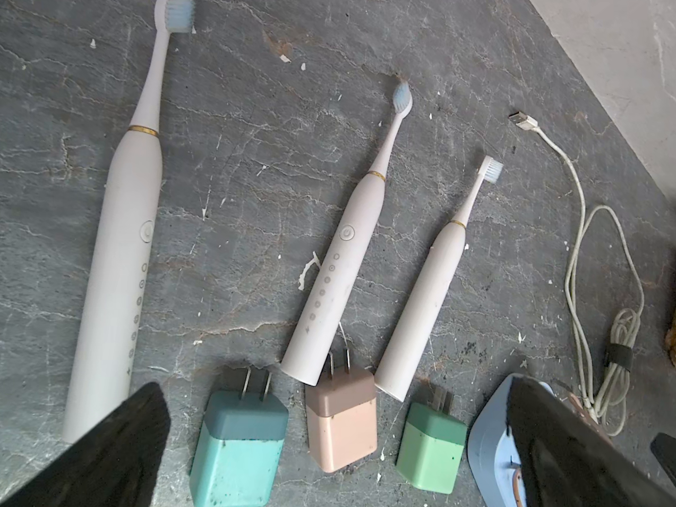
> Which direction, left or right, would the teal charger at x=244, y=426 need to go to end up on the other side of the green charger at x=435, y=433 as seen by the camera?
right
> With the camera turned upside down around its lens axis, which side of the teal charger at x=244, y=426 would the green charger at x=435, y=433 be on, left or right?
left
